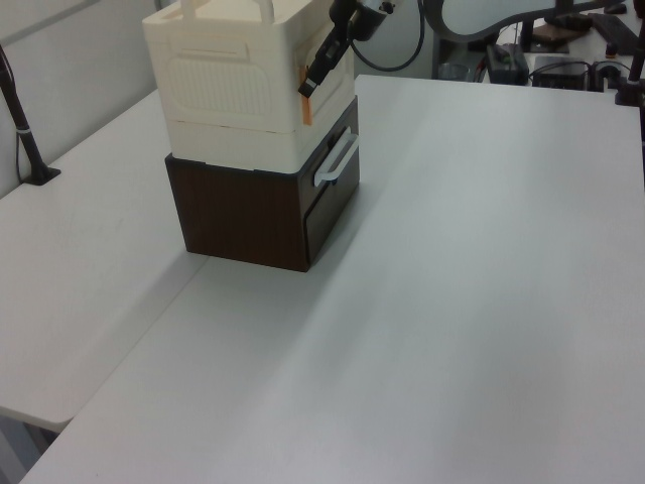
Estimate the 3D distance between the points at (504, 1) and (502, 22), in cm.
2.9
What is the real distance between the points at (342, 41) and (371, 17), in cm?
5.5
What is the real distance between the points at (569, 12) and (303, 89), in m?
0.39
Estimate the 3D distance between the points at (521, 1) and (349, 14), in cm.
23.9
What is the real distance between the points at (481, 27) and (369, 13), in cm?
17.7
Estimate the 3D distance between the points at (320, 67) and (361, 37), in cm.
7.1
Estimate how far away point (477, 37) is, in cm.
77.3
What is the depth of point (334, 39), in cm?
88.9
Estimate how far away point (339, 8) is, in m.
0.87
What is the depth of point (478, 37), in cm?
77.3
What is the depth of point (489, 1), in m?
0.73
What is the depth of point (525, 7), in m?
0.74
